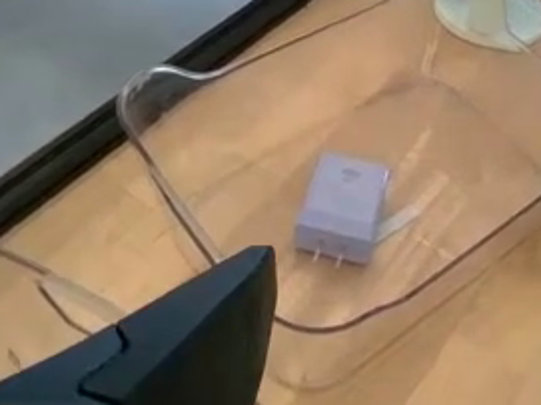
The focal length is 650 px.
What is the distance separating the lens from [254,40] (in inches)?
19.34

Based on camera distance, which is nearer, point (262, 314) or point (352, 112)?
point (262, 314)

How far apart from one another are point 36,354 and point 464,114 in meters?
0.311

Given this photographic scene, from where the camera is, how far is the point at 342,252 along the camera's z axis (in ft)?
1.256

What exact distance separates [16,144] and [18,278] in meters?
1.247

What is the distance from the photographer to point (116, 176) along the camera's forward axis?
16.77 inches

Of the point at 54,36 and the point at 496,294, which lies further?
the point at 54,36

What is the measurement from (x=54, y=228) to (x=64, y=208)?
14 mm

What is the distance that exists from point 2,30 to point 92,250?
5.130ft

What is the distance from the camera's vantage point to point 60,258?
39.4 centimetres

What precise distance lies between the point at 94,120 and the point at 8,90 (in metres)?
1.336

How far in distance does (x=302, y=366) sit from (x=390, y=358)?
48 mm

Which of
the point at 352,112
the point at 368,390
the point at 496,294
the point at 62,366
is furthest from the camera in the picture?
the point at 352,112

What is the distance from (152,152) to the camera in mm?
438

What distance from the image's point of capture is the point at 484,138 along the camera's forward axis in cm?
44.4

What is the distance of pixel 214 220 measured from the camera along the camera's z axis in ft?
1.335

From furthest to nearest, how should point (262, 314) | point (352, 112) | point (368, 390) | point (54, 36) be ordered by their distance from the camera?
point (54, 36) → point (352, 112) → point (368, 390) → point (262, 314)

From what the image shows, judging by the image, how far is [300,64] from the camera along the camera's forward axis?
48.3cm

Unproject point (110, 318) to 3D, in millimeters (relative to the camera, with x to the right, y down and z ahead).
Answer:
(-84, 62, 372)

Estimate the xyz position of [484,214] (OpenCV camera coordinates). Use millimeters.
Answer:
(140, 8, 408)

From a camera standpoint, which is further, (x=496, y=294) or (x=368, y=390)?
(x=496, y=294)

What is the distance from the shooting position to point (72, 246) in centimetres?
39.8

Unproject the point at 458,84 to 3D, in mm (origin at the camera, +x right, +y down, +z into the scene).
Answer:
(143, -90, 474)
